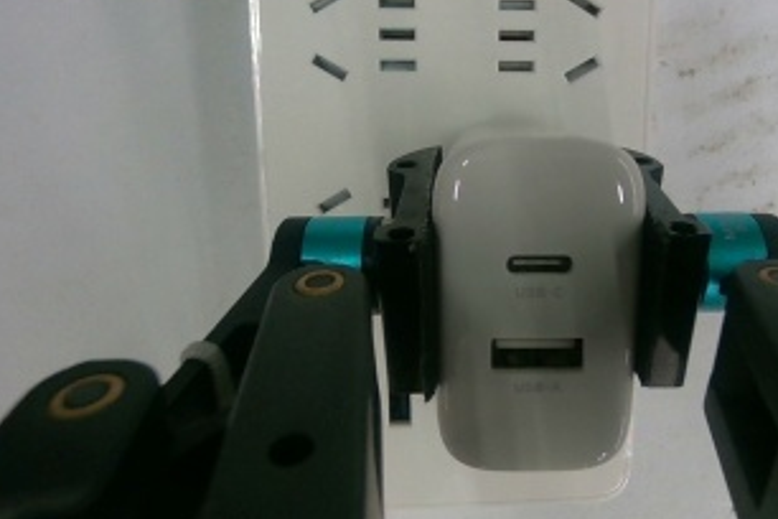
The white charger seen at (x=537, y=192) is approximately 32 mm in width.
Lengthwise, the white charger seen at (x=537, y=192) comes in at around 57 mm.
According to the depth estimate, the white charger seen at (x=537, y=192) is 86 mm from the camera.
